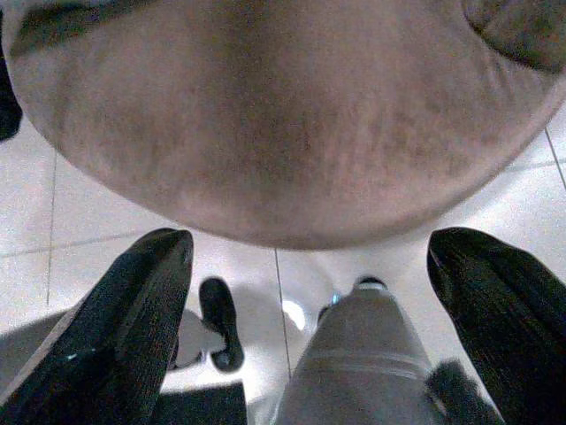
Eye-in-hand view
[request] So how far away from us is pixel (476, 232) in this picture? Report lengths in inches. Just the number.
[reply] 3.6
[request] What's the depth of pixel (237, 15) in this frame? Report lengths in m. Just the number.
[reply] 0.404
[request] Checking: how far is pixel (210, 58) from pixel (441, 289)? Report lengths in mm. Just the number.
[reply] 377
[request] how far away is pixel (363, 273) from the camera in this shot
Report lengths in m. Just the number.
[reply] 0.675
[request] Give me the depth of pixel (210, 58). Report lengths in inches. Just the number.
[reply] 15.6
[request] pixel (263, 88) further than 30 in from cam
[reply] No.
